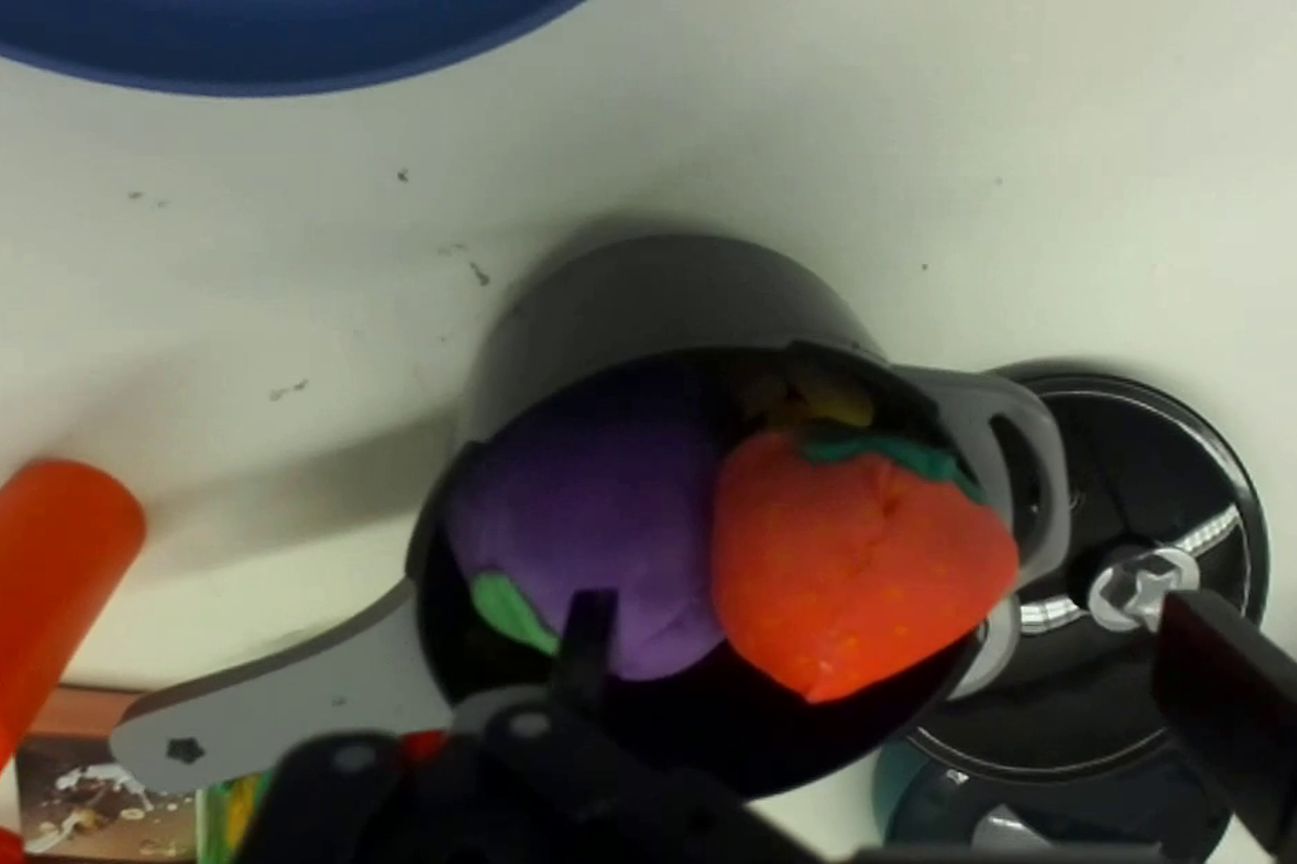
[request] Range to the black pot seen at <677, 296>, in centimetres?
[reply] 19.2 cm
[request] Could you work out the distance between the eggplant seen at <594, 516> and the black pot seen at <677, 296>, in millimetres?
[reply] 45 mm
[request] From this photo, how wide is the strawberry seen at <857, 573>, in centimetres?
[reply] 5.1 cm
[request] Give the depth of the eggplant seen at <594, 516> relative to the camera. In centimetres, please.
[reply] 19.0 cm
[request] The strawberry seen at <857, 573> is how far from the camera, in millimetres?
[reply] 171 mm
